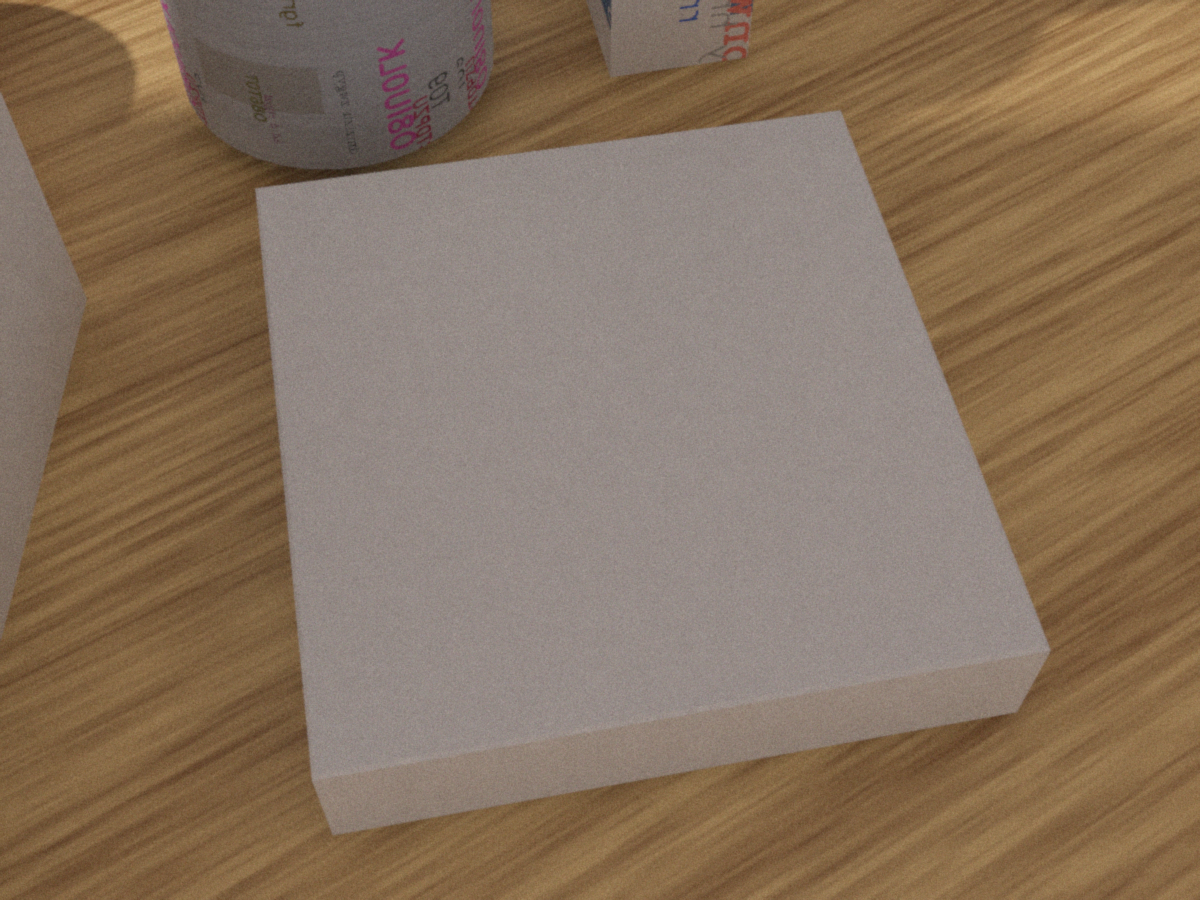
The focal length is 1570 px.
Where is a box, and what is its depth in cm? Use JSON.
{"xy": [620, 472], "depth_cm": 29.9}
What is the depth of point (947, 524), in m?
0.29
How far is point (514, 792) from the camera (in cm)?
28.7
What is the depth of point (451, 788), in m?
0.28
